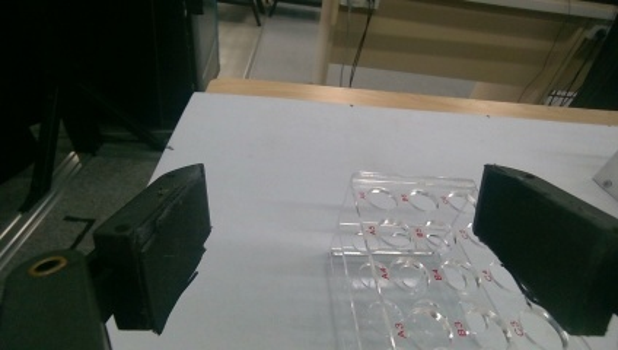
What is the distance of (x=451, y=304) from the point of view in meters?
0.128

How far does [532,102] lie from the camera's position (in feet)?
5.343

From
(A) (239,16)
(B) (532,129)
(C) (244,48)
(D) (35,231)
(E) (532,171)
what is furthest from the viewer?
(A) (239,16)

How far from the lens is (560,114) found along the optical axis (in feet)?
1.778

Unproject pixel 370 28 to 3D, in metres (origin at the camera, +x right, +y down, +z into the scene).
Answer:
(0.283, -0.666, 1.433)

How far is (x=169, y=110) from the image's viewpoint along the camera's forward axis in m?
1.361

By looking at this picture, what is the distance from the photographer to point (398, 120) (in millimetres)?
405

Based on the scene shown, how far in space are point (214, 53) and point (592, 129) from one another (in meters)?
1.736

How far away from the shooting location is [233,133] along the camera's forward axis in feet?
1.094

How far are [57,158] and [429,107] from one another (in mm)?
1397

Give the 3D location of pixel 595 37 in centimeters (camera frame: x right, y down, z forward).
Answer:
(129.6, -62.3, 142.3)

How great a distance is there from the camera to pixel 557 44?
4.779ft

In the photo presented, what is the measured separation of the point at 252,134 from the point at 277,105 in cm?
7.5

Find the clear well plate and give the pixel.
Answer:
(429, 263)

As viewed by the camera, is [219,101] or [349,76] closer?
[219,101]

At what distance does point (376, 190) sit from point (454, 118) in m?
0.304

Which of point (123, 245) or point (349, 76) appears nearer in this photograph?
point (123, 245)

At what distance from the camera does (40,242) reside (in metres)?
0.961
